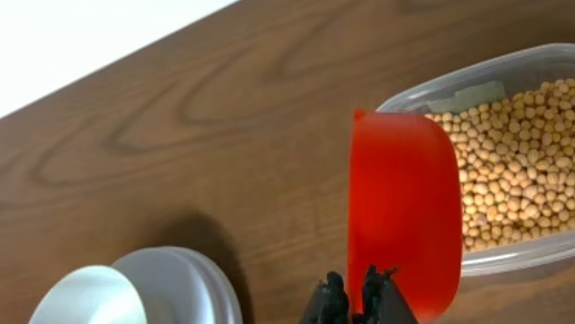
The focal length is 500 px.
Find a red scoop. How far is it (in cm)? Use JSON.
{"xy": [406, 232], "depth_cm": 10.6}
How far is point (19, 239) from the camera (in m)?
0.526
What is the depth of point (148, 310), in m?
0.333
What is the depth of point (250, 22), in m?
0.503
